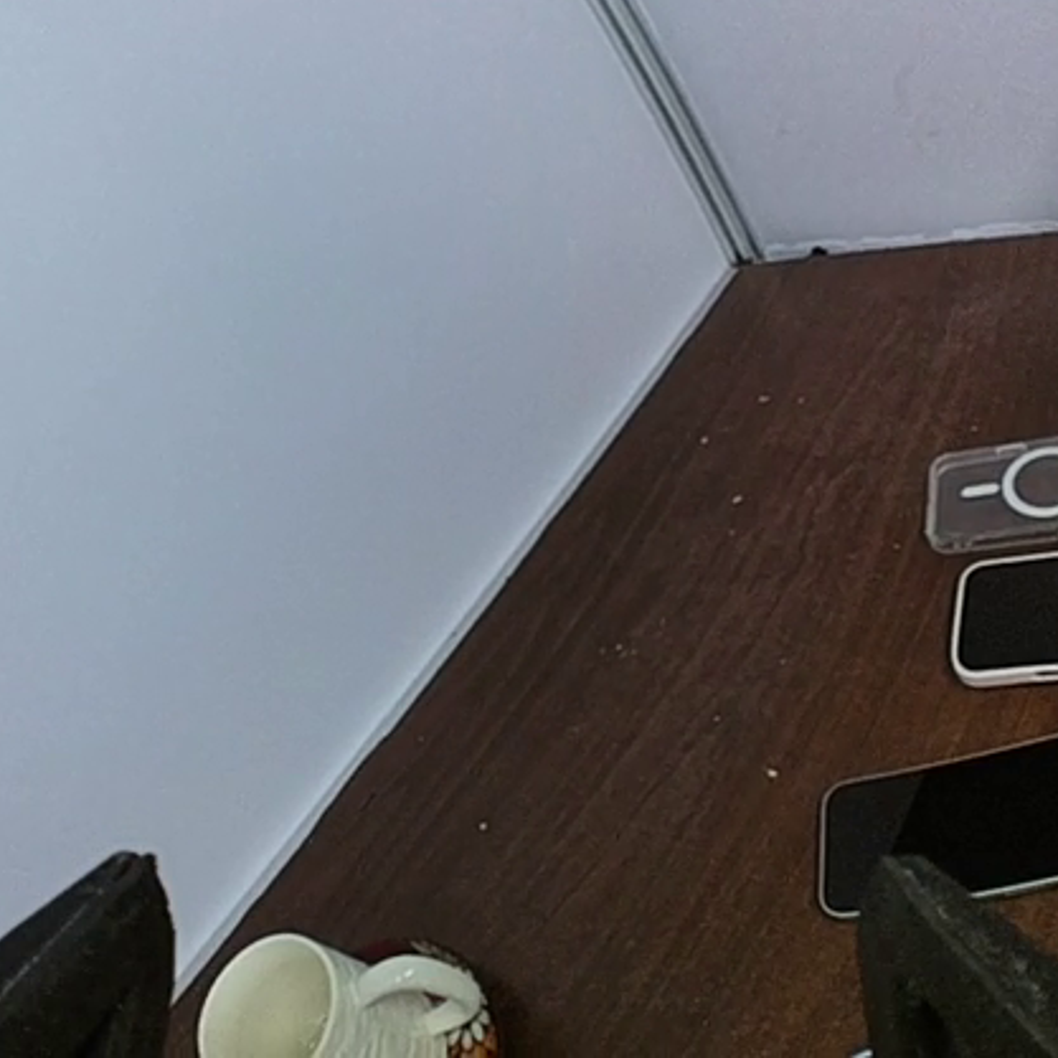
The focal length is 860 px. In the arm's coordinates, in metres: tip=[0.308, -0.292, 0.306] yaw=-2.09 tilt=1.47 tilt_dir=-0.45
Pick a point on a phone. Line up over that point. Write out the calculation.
Phone: pixel (1036, 815)
Going straight down, the gripper lands: below the image
Gap right in the image: about 0.095 m
Gap up in the image: about 0.132 m
Image right, in the arm's axes = (cos(yaw), sin(yaw)) = (cos(-2.09), sin(-2.09)) = (-0.496, -0.868)
Image up, in the arm's axes = (-sin(yaw), cos(yaw)) = (0.868, -0.496)
Move = gap right * image right + gap up * image up = 0.095 * (-0.496, -0.868) + 0.132 * (0.868, -0.496) = (0.067, -0.148) m
Goal = tip + move = (0.308, -0.292) + (0.067, -0.148) = (0.375, -0.440) m
Length of the move = sqrt(0.067^2 + (-0.148)^2) = 0.162 m
Lined up before moving (within 0.02 m)? 0.162 >= 0.02, so no
